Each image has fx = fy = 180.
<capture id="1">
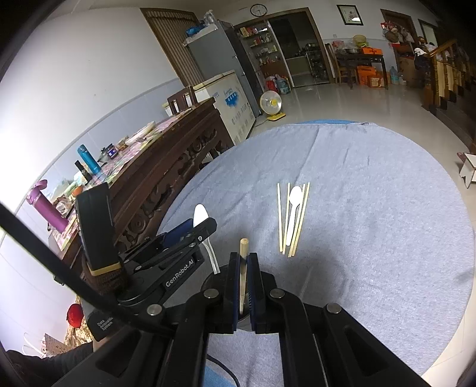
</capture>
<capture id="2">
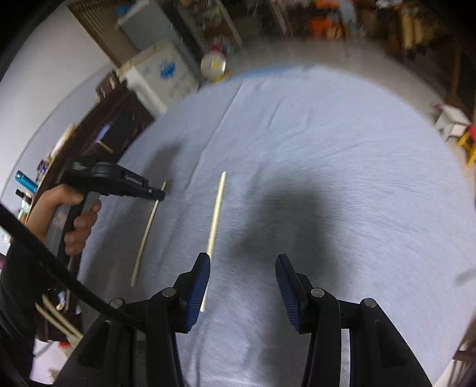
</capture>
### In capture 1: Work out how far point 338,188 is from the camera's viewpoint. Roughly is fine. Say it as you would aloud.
thirty-seven centimetres

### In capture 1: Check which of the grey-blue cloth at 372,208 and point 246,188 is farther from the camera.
point 246,188

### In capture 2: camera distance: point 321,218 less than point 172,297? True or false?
false

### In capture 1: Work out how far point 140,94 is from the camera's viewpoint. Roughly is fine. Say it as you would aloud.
one hundred thirty-nine centimetres

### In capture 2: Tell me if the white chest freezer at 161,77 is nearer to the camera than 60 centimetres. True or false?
false

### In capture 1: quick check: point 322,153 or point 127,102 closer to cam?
point 322,153

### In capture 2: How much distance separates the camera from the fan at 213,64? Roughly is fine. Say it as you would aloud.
one hundred seventy-one centimetres

